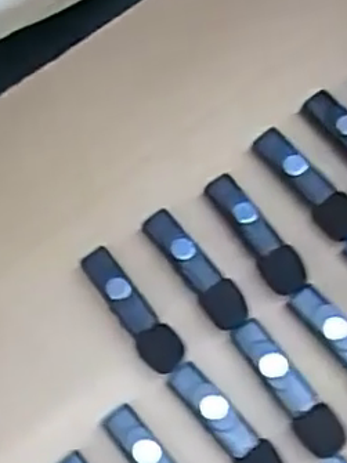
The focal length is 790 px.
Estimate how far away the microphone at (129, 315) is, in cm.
36.6
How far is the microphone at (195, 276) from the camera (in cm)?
36.8
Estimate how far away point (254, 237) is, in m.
0.36
